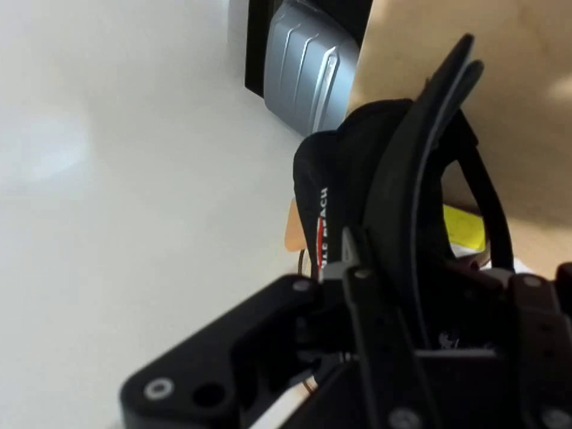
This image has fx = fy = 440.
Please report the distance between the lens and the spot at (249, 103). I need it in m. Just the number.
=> 1.457
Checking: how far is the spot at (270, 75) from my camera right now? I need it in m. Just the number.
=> 1.257
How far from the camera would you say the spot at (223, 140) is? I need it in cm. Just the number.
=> 131.1
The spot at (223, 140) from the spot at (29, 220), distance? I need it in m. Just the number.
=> 0.546
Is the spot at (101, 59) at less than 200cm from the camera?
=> Yes
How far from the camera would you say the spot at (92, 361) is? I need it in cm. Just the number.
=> 82.4
